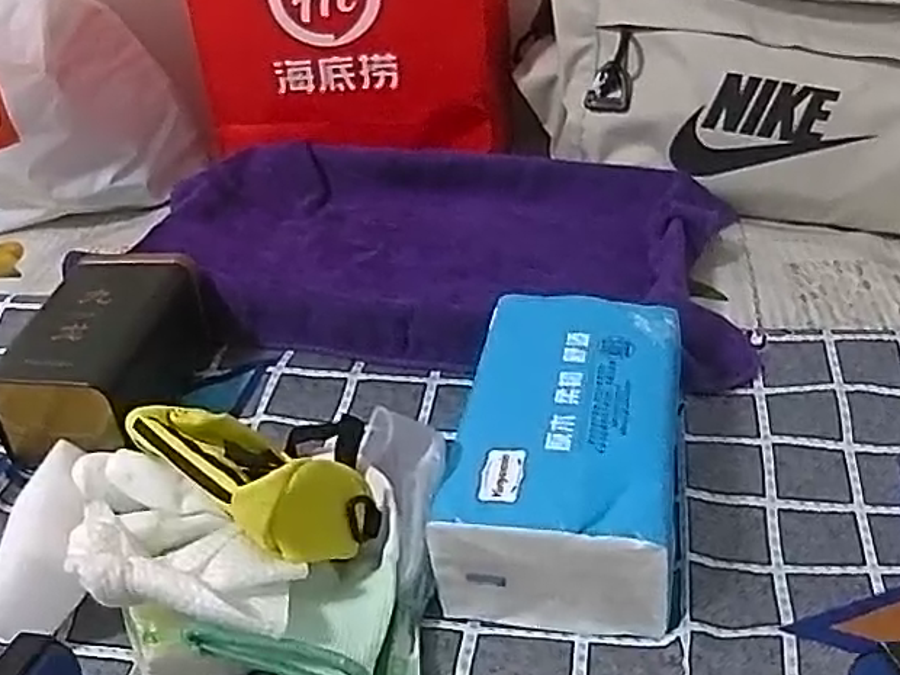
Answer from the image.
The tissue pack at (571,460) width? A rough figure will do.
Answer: 88 mm
